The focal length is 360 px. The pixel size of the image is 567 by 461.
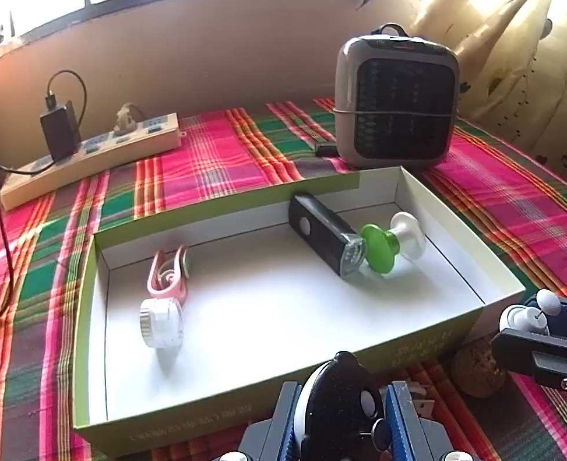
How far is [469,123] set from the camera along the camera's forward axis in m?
0.499

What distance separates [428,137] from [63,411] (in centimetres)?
36.0

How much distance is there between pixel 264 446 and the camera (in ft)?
0.256

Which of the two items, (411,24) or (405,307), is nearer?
(405,307)

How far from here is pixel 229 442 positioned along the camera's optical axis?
146mm

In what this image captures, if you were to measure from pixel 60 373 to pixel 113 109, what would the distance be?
0.457m

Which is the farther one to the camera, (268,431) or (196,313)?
(196,313)

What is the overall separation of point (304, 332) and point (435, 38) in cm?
55.7

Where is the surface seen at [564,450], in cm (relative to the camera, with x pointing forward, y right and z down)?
(11.7, 14.4, 10.9)

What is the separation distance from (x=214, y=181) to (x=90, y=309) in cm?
18.1

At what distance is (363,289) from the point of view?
0.216m

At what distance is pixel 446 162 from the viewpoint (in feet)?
1.209

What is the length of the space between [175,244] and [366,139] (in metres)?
0.189

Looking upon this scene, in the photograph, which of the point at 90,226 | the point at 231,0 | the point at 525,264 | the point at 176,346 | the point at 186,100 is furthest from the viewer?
the point at 186,100

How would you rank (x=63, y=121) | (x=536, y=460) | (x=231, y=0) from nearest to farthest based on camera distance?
1. (x=536, y=460)
2. (x=63, y=121)
3. (x=231, y=0)

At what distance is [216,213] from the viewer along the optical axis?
251 mm

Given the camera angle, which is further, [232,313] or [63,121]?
[63,121]

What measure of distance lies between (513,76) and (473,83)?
80 mm

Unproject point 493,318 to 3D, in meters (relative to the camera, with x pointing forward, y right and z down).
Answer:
(0.169, 0.115, 0.045)

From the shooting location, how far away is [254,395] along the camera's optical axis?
13.6 centimetres

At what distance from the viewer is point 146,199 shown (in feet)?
1.063

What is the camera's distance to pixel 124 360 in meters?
0.184

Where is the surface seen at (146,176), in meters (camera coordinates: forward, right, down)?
(0.370, -0.149, -0.063)
